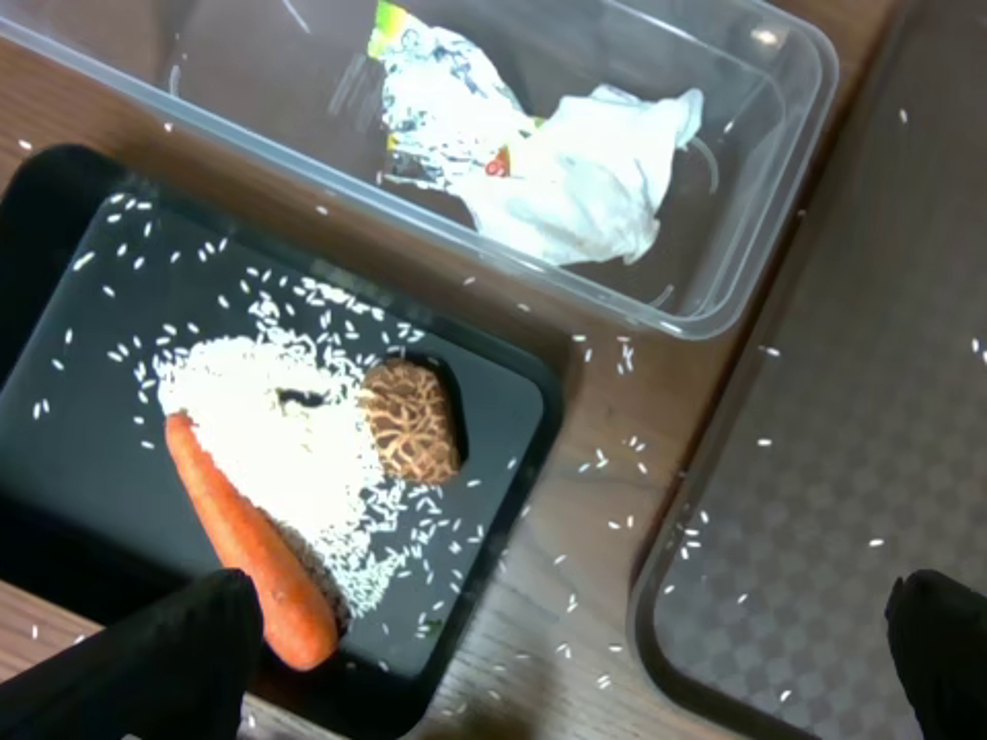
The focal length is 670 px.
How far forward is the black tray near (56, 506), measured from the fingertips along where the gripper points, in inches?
7.7
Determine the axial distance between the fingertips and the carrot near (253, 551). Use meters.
0.170
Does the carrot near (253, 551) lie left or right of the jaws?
left
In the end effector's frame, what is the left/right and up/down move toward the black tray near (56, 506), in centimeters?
26.2 to the left, 13.4 down
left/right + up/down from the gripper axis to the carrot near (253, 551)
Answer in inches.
6.0 to the left, 5.5 down
